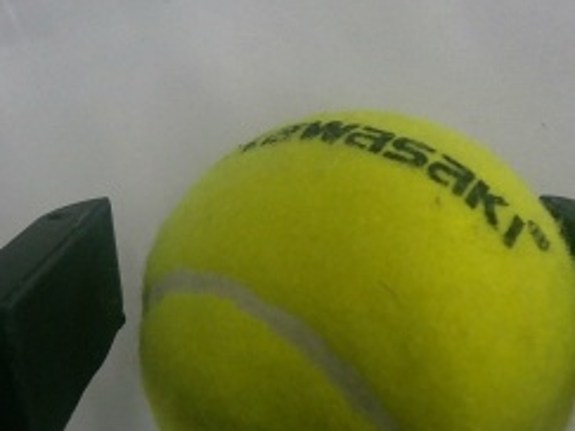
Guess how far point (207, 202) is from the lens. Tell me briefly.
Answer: About 6.2 cm.
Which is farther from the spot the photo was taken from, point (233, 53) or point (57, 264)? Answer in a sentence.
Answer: Point (233, 53) is deeper.
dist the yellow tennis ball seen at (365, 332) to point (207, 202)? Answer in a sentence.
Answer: That's roughly 2.4 cm.
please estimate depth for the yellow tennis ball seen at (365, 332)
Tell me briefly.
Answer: Around 5.7 cm.
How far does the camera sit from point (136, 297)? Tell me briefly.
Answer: Around 11.8 cm.
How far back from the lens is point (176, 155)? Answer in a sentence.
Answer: The depth is 12.1 cm.
